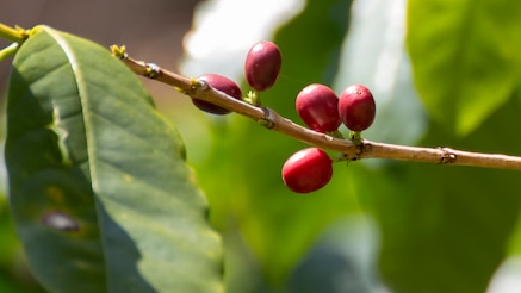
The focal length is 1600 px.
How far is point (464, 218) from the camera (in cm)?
65.6
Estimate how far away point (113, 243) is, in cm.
46.7
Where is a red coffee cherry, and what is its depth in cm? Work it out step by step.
Position in the image: (306, 170)
Edge pixels: (284, 181), (330, 159)
Span in the image = sqrt((330 - 284)^2 + (181 - 159)^2) = 51 px
Physical span ≈ 1.4 cm
Depth = focal length * physical span / span in the image = 1600 * 1.4 / 51 = 43.9 cm
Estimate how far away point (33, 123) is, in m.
0.476
